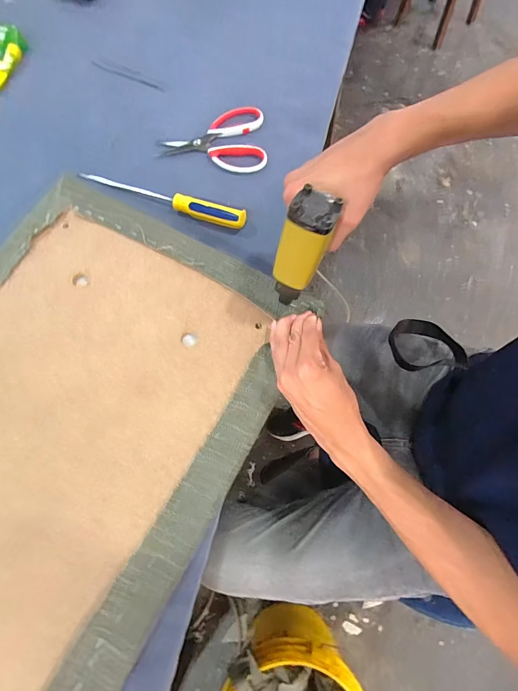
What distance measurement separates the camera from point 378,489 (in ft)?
1.096

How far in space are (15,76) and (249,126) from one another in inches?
18.33

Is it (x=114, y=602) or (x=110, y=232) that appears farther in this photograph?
(x=110, y=232)

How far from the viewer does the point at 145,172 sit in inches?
21.58

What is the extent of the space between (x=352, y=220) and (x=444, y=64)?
6.013 ft

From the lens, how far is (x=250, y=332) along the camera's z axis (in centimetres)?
41.5

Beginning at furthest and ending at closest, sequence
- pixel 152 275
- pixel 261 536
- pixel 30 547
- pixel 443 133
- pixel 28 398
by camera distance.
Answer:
pixel 261 536 → pixel 152 275 → pixel 28 398 → pixel 30 547 → pixel 443 133

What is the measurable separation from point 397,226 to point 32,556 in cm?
144.0

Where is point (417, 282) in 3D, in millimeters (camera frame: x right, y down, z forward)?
(589, -235, 1286)

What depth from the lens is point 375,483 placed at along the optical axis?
33.5cm

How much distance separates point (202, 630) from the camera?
1.013 m

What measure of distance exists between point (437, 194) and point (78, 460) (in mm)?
1533

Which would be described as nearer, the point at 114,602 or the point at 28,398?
the point at 114,602

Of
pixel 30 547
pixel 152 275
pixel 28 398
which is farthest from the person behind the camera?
pixel 152 275

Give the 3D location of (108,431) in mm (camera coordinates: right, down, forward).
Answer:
(-163, 93, 374)

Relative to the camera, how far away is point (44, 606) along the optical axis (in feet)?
1.069

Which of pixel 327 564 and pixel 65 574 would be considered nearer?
pixel 65 574

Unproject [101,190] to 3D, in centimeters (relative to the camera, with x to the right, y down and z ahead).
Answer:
(-24.9, -24.6, 54.7)

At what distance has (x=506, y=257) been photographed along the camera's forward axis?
4.284ft

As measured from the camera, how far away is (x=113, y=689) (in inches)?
12.40

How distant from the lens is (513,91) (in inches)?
11.49

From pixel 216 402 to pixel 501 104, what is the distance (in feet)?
1.253

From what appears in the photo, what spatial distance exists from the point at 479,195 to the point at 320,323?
4.491 feet
